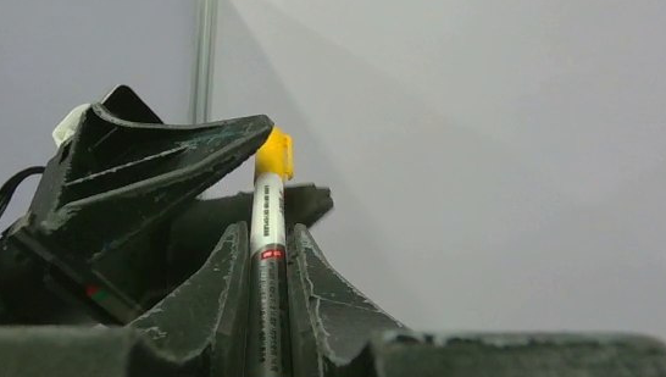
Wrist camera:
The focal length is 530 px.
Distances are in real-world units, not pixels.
Kindly provide the distance between the point at 421,299 and the point at 72,164. Tell me briefly.

Estimated: 651 mm.

Of the two, the point at 573,75 and the point at 318,201, which is closest to the camera? Answer in a sentence.

The point at 318,201 sits closer.

Judge whether the point at 206,59 lies more than 500 mm away from the camera.

yep

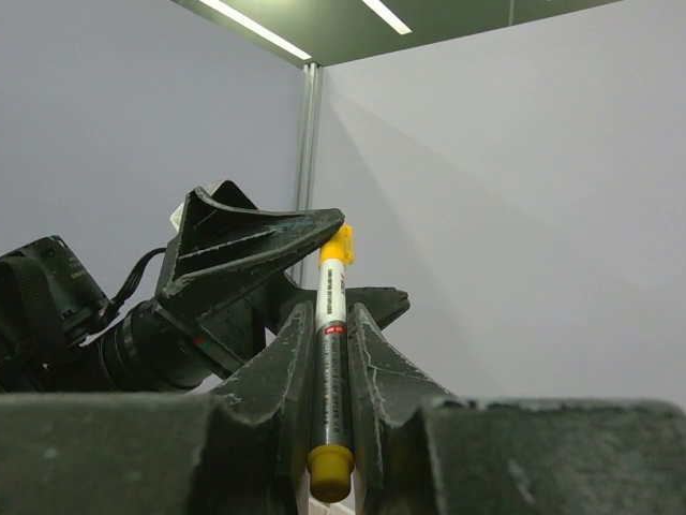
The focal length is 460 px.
Kindly provide the distance between the point at 3,240 and the point at 384,39. Tell me briefly.

Estimated: 2144 mm.

Of the two, the point at 579,177 and the point at 384,39, which is closest to the camera? Answer in a sentence.

The point at 579,177 sits closer.

Judge whether the point at 214,206 lies more than 100 mm away from the camera.

yep

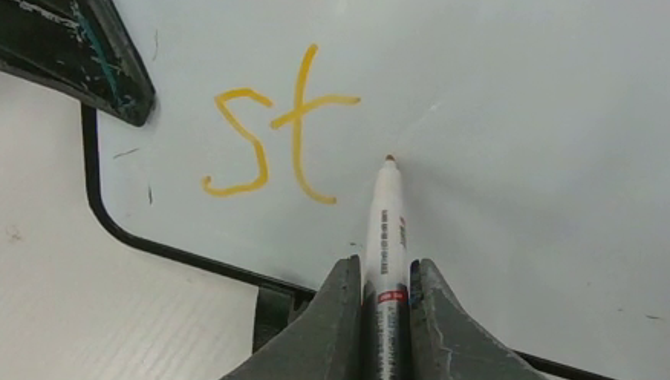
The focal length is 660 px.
Kindly provide the distance between the point at 537,330 and the point at 514,192. Tell me briefly.

Estimated: 54 mm.

Of the two, the point at 514,192 and the point at 6,218, which is closest to the camera? Answer in a sentence.

The point at 514,192 sits closer.

Judge whether the point at 470,95 lies more than 90 mm away from the camera.

yep

